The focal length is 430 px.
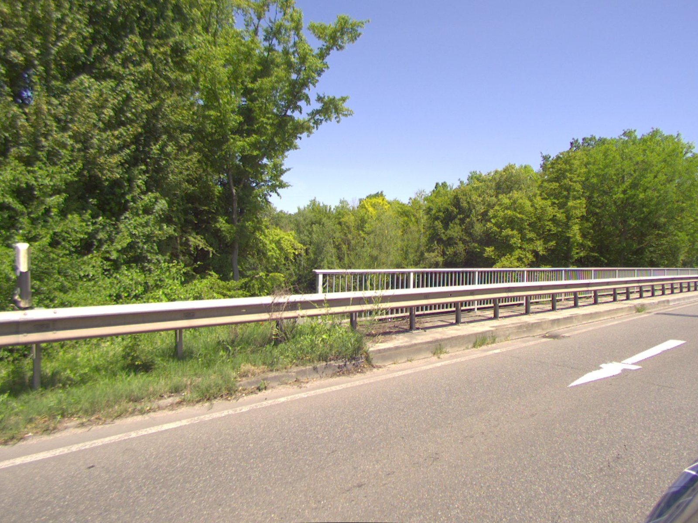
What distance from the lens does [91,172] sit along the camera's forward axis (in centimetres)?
788

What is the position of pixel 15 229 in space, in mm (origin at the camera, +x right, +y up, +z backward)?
(-4885, 458, -6355)

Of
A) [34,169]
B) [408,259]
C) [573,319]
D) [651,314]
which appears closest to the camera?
[34,169]

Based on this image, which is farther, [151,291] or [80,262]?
[151,291]

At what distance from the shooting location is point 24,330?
3.85 m

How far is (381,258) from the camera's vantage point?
49.7 m

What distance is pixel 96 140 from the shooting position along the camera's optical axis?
7.32 metres

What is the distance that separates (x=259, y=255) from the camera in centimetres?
1948

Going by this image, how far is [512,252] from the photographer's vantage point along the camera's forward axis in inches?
1551

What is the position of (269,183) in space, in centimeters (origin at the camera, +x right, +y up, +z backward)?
(-304, 288, -1653)

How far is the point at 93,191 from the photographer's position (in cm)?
932

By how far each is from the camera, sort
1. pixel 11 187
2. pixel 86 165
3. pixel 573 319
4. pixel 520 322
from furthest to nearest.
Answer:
1. pixel 573 319
2. pixel 520 322
3. pixel 86 165
4. pixel 11 187

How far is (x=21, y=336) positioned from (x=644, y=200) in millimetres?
49691

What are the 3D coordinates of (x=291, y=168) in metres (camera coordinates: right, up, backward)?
(-2.21, 3.45, -16.56)

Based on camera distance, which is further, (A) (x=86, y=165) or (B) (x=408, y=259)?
(B) (x=408, y=259)

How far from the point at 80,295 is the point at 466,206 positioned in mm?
42447

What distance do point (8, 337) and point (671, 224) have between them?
172ft

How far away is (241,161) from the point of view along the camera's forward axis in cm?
1482

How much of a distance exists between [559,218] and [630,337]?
113 feet

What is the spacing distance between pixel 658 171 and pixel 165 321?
4613cm

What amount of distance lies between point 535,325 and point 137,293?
8.00 metres

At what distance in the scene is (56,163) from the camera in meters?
7.28

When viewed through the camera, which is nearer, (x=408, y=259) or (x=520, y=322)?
(x=520, y=322)
